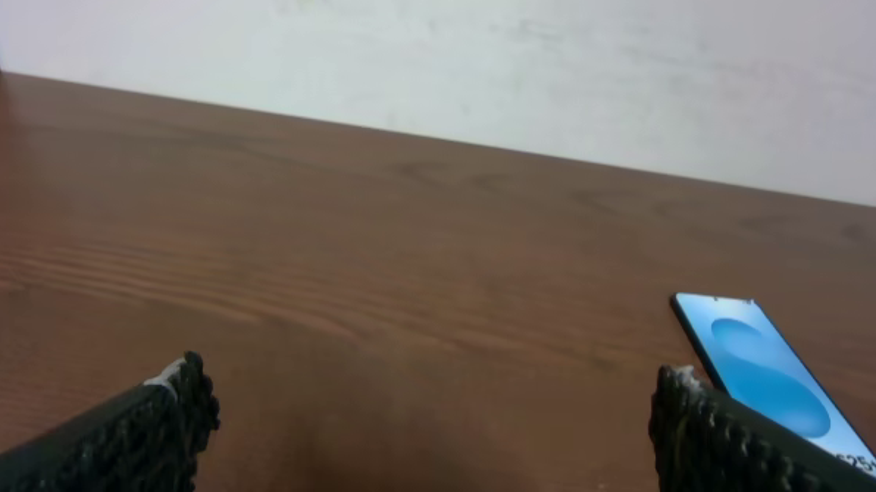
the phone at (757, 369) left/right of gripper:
right
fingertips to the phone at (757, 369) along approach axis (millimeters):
183
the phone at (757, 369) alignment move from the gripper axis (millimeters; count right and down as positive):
224, 161
